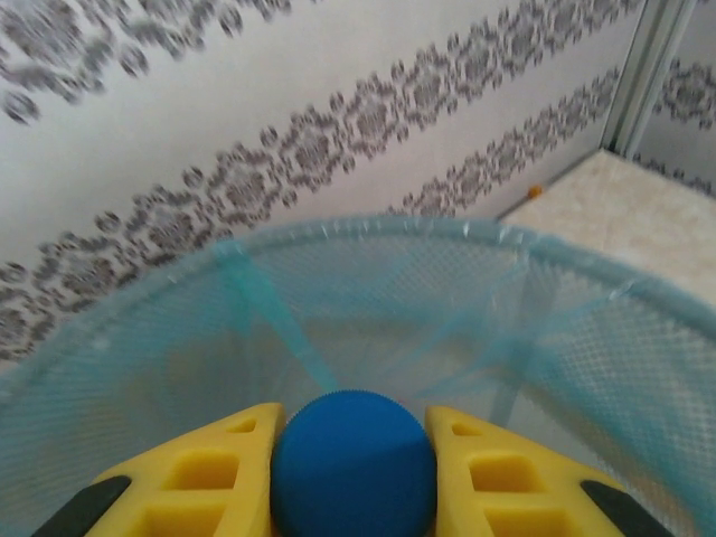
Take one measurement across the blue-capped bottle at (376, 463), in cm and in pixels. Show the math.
Physical span ≈ 2.7 cm
Edge pixels: (272, 463), (434, 463)
Span in pixels = 434 − 272 = 162 px
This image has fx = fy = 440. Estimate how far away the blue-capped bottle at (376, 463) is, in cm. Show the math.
Depth = focal length × physical span ÷ span in pixels = 440 × 2.7 ÷ 162 = 7.3 cm
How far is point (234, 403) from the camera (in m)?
0.210
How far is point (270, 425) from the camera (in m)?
0.083
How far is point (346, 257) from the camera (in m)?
0.177
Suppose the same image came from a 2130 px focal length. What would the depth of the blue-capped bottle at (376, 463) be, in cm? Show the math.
Depth = focal length × physical span ÷ span in pixels = 2130 × 2.7 ÷ 162 = 35.5 cm
